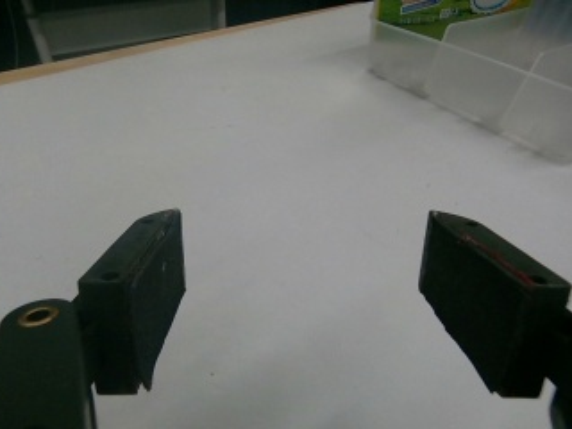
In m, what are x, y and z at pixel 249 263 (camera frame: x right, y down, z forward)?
(-0.020, 0.026, 0.205)

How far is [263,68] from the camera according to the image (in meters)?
0.40

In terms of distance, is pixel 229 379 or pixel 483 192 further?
pixel 483 192

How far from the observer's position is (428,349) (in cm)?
17.6

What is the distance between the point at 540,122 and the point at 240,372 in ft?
0.91

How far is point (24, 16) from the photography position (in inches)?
50.32

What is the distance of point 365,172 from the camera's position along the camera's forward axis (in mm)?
274

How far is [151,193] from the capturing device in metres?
0.24

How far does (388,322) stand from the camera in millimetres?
185

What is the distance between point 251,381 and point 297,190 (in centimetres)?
12.9

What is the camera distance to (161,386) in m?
0.15

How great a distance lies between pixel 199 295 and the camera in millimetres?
188

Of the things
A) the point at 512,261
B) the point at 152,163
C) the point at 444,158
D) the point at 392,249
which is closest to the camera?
the point at 512,261

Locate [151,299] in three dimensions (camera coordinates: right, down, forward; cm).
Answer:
(-2.7, 1.7, 7.7)

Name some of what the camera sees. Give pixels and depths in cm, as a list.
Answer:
- translucent bin (513, 84): 29.4 cm

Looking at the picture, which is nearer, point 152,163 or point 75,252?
point 75,252

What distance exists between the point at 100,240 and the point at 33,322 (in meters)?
0.16

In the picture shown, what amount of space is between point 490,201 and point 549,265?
56mm
